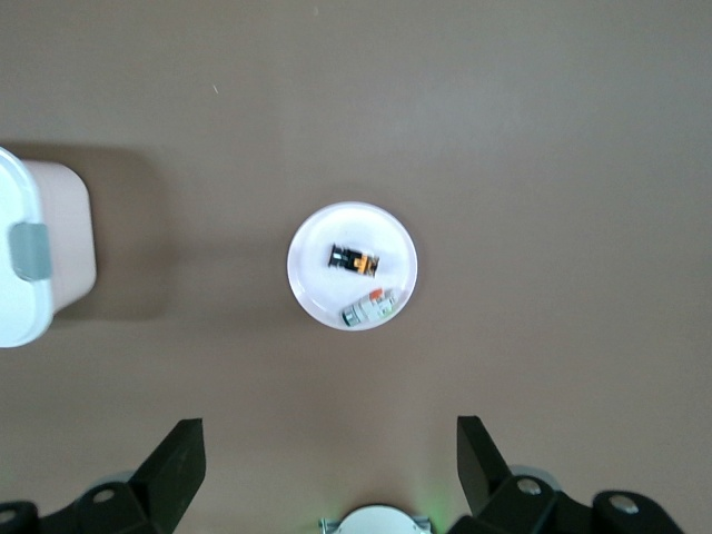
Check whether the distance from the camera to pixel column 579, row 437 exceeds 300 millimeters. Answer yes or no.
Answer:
yes
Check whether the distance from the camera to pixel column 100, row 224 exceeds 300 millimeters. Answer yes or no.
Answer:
yes
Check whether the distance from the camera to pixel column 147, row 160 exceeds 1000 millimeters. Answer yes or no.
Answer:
no
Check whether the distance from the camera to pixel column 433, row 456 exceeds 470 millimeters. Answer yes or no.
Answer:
yes
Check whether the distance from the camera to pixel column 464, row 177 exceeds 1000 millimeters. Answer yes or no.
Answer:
no
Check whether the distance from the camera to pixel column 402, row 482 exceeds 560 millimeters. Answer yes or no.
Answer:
yes
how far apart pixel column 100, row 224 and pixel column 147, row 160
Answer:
120 millimeters
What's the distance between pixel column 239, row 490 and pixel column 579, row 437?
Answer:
565 millimeters
